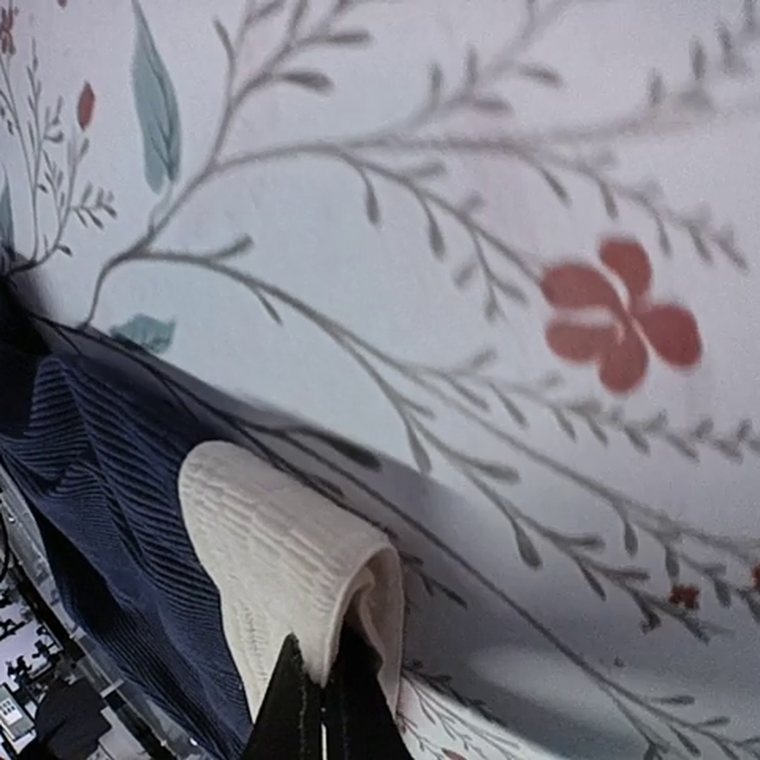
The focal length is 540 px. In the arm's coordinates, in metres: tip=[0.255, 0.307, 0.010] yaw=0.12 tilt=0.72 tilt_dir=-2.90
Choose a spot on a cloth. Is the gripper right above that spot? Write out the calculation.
Cloth: pixel (295, 566)
Where the gripper would land: (344, 633)
Offset right in the image ≈ 0.001 m
Offset up in the image ≈ 0.033 m
Image right, in the arm's axes = (cos(yaw), sin(yaw)) = (cos(0.12), sin(0.12)) = (0.993, 0.120)
Image up, in the arm's axes = (-sin(yaw), cos(yaw)) = (-0.120, 0.993)
Move = offset right · image right + offset up · image up = 0.001 · (0.993, 0.120) + 0.033 · (-0.120, 0.993) = (-0.003, 0.033) m
New position = tip + move = (0.255, 0.307) + (-0.003, 0.033) = (0.252, 0.340) m
Length of the move = √((-0.003)² + 0.033²) = 0.033 m
Lined up (within 0.02 m)? 0.033 ≥ 0.02, so no
